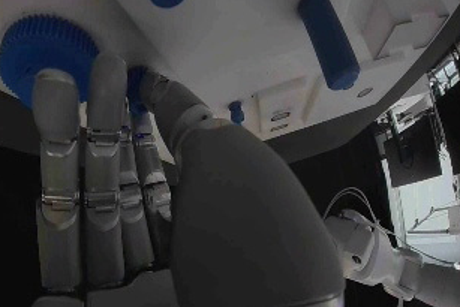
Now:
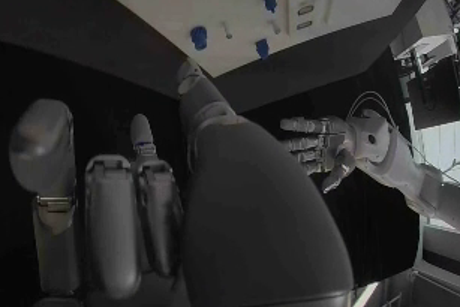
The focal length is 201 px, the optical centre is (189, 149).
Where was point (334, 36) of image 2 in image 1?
[312, 128]
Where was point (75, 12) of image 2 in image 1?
[10, 118]
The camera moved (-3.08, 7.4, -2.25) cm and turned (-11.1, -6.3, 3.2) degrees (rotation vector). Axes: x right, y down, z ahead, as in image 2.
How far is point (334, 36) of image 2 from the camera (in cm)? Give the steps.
Same point in image 1: (312, 128)
Lens distortion: too large to triangulate
Depth ≈ 31.5 cm
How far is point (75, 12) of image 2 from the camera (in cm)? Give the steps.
Same point in image 1: (10, 118)
Lens distortion: too large to triangulate
Depth ≈ 17.4 cm
